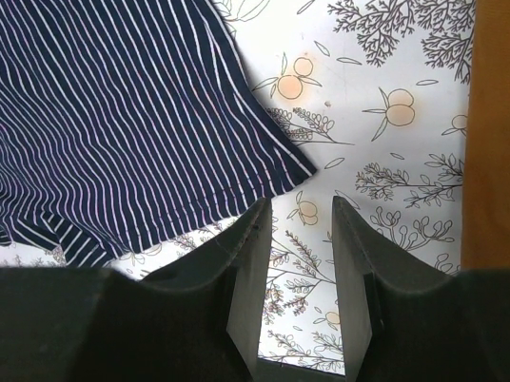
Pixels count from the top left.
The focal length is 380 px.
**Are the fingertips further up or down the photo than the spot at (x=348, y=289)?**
up

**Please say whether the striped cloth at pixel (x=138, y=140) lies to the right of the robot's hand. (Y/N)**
N

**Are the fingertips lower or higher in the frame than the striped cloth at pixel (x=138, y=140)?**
lower

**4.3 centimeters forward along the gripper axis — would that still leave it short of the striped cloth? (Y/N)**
Y

